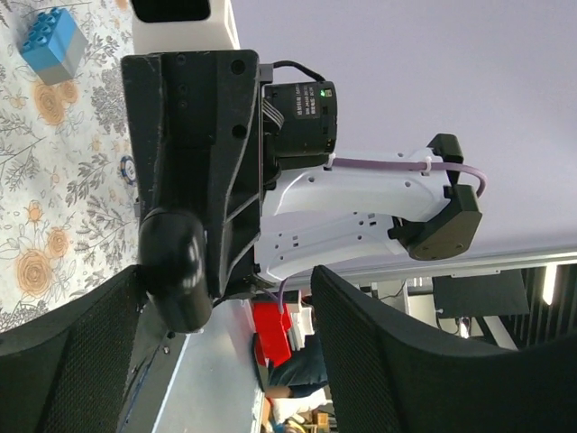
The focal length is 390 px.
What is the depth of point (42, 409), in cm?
6.7
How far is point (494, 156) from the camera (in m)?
0.76
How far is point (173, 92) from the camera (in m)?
0.21
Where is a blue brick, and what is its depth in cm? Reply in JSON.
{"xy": [50, 33], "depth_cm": 36.2}
